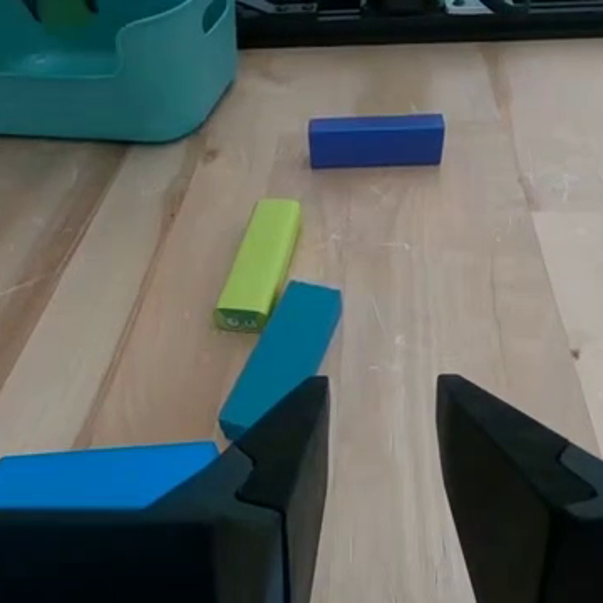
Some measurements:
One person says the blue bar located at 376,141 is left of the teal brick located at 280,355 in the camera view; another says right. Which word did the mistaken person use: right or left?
Left

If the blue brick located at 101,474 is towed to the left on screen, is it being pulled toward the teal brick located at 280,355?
No

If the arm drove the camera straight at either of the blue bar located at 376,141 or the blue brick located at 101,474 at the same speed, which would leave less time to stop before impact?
The blue brick

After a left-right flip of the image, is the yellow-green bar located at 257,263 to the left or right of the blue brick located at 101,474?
Left

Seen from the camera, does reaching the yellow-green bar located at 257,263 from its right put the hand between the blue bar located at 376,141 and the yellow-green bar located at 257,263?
Yes

